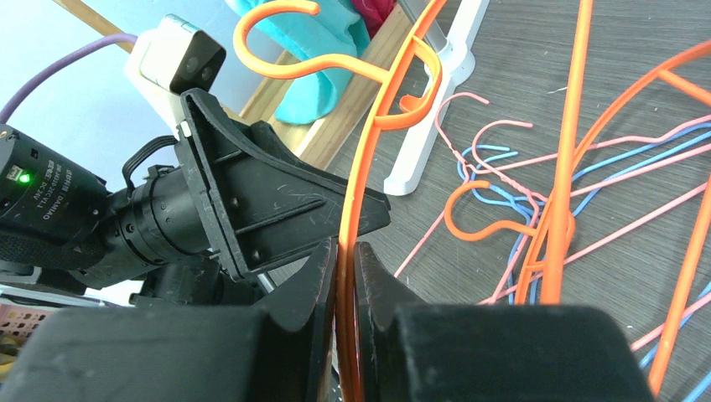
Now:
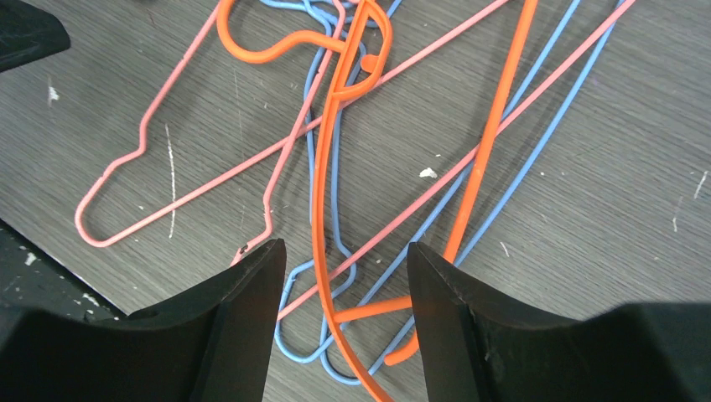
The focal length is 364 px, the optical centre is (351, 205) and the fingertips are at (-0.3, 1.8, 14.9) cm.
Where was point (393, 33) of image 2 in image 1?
[581, 223]
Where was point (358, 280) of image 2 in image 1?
out of view
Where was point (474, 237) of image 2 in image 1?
out of view
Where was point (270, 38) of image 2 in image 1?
[483, 223]
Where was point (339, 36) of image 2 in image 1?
[534, 224]
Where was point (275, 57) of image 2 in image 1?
[485, 237]
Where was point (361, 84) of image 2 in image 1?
[547, 262]
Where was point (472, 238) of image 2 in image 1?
out of view
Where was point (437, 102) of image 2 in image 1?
[626, 280]
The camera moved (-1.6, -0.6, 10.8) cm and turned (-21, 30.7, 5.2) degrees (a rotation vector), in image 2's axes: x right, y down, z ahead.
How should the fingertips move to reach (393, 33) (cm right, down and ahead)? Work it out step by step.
Same point in image 1: (581, 223)
Lens distortion: small
With the camera's turn undone = (581, 223) rotated by (21, -30.7, -5.2) degrees = (360, 80)
Parallax in y = 80 − 33 = 47 px
Pixels from centre = 80 − 205 = -125 px
Depth = (focal length × move down − pixels from centre × move ahead) ÷ parallax = (364 × (-0.6) − (-125) × 10.8) ÷ 47 = (-218.4 − (-1350)) ÷ 47 = 1131.6 ÷ 47 = 24.1 cm
Right of the camera ≈ 2.8 cm
Down from the camera ≈ -11.5 cm
From the fingertips = (right, down, depth) − fingertips = (2.8, -11.5, 24.1) − (-0.3, 1.8, 14.9) = (3.1, -13.3, 9.2) cm
Is that point where the fingertips would close? no
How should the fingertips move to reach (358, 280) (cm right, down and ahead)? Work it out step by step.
Same point in image 1: out of view, so can't triangulate
Estimated depth ≈ 22.9 cm
Right of the camera = (x − centre x) × depth ÷ focal length = (358 − 351) × 22.9 ÷ 364 = 0.4 cm
Down from the camera = (y − centre y) × depth ÷ focal length = (280 − 205) × 22.9 ÷ 364 = 4.7 cm
From the fingertips = (right, down, depth) − fingertips = (0.4, 4.7, 22.9) − (-0.3, 1.8, 14.9) = (0.7, 2.9, 8.0) cm
Is that point where the fingertips would close? no
